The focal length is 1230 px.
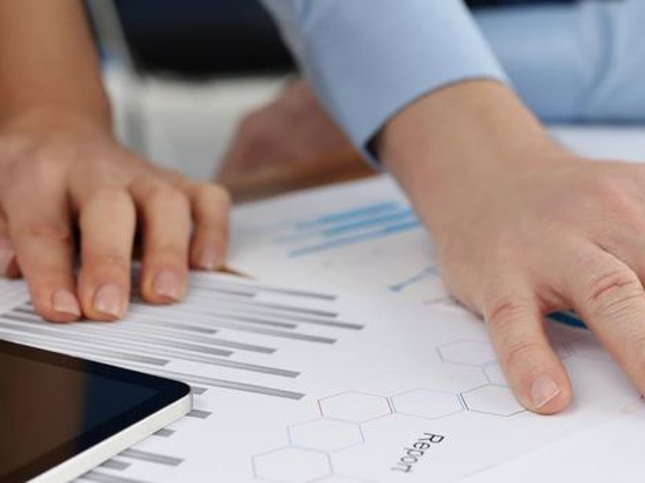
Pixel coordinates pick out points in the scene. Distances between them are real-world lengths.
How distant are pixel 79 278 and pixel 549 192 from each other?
0.22 meters

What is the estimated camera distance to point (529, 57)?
94 cm

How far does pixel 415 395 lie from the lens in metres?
0.46

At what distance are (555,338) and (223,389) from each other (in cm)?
15

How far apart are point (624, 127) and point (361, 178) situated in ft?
0.79

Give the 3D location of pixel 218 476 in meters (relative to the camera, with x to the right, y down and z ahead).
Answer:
(-0.03, 0.07, 0.40)

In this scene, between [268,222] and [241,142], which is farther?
[241,142]

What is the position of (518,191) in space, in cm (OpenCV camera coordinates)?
(9, -2, 57)

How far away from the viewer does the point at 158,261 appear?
23.4 inches

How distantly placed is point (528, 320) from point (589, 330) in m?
0.04

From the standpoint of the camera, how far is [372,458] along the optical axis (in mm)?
403

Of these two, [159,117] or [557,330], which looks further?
[159,117]

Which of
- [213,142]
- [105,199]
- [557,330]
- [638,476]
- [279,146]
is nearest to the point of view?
[638,476]

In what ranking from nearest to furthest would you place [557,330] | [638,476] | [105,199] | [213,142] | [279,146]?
[638,476]
[557,330]
[105,199]
[279,146]
[213,142]

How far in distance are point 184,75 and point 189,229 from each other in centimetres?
163

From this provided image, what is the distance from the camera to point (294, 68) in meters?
2.32

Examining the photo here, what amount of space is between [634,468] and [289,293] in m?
0.24

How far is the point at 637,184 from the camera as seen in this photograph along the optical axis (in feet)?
1.78

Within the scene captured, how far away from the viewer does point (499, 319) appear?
0.50 metres

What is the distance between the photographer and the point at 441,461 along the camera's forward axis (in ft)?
1.31

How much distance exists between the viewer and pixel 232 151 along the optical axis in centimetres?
103

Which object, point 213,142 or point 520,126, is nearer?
point 520,126

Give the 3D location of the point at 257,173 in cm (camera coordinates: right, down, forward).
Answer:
(-4, -5, 83)
